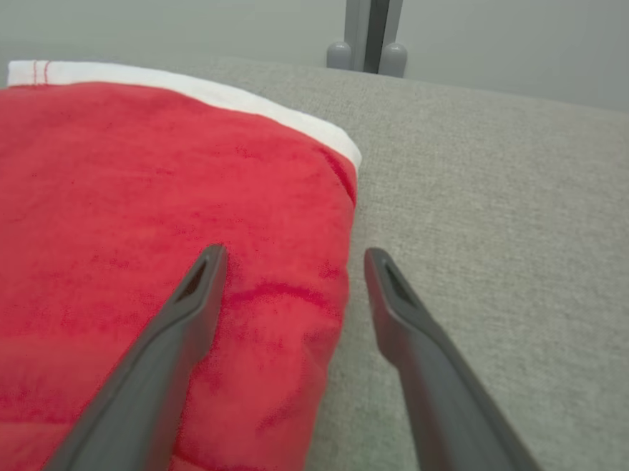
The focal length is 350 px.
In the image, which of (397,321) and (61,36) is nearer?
(397,321)

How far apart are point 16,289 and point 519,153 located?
0.236 metres

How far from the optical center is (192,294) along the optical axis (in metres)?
0.084

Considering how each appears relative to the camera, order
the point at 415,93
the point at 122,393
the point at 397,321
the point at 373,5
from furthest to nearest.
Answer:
1. the point at 373,5
2. the point at 415,93
3. the point at 397,321
4. the point at 122,393

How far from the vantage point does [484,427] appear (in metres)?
0.058

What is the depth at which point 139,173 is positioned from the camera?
12.7 cm

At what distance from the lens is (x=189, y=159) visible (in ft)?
0.436

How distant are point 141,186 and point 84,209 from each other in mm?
20

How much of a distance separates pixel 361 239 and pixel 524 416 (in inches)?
3.38

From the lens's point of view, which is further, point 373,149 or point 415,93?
point 415,93

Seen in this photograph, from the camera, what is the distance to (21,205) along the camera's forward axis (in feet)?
0.373

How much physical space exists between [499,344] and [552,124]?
0.173m

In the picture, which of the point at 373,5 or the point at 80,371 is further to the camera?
the point at 373,5

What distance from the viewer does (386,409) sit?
10.7 cm

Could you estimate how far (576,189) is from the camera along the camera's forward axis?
18.1 cm

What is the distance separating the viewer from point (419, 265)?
144 mm

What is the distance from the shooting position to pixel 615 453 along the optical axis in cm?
10.0

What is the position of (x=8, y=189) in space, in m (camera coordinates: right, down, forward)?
(-0.106, -0.016, 0.116)

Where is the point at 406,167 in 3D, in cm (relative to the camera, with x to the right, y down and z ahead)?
(4.8, -3.5, 18.8)

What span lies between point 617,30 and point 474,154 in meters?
0.483

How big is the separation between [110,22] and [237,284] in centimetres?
75.4

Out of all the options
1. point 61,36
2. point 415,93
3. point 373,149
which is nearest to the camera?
point 373,149

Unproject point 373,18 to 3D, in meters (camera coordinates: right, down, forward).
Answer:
(0.092, -0.338, 0.572)
